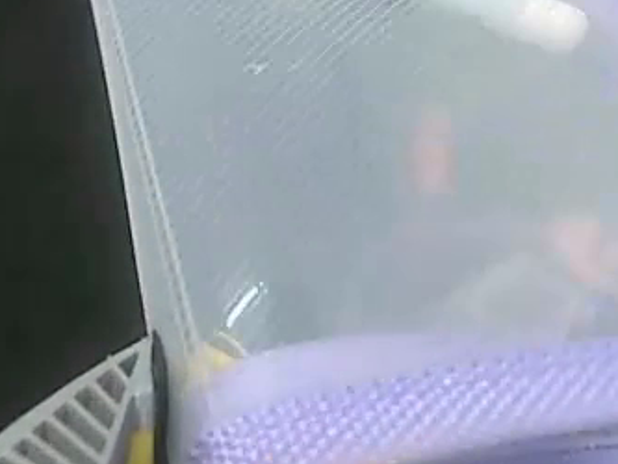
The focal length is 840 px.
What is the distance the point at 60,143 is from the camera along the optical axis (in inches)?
9.28

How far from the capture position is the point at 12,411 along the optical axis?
222mm

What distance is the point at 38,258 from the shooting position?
9.04 inches

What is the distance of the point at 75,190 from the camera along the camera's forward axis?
23.5cm

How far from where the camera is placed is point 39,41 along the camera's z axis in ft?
0.78

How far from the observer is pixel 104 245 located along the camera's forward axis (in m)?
0.23
